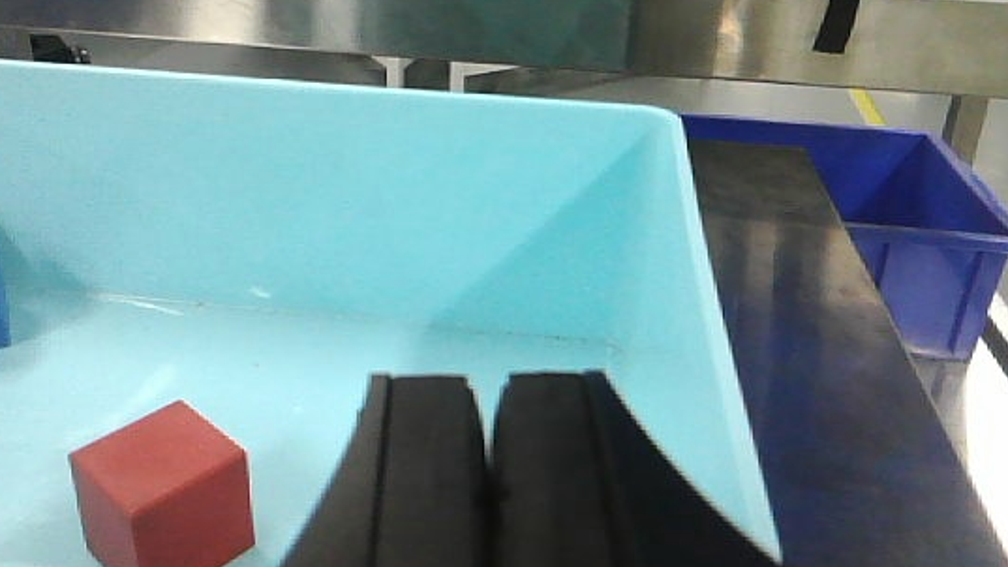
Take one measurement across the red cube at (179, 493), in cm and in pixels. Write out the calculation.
Real span ≈ 4.9 cm
Edge pixels: (87, 539), (247, 461)
Span in the image = √((247 − 87)² + (539 − 461)²) = 178 px
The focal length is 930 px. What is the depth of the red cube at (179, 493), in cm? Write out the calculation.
Depth = focal length × real span ÷ span in the image = 930 × 4.9 ÷ 178 = 25.6 cm
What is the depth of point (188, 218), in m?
0.368
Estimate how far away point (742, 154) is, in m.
0.547
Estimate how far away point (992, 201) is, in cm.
108.3
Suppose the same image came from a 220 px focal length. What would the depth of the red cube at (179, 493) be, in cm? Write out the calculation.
Depth = focal length × real span ÷ span in the image = 220 × 4.9 ÷ 178 = 6.1 cm
